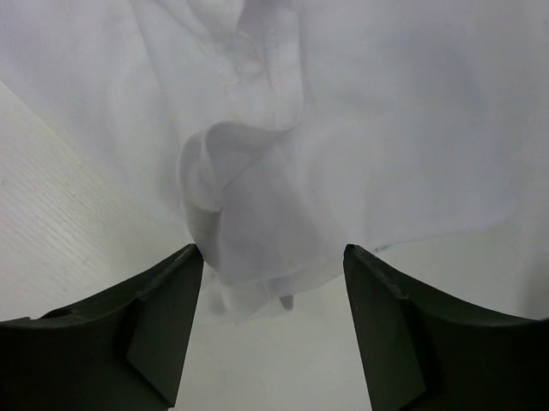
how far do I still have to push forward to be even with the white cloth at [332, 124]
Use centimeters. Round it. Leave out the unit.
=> 7
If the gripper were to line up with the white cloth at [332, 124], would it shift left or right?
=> right
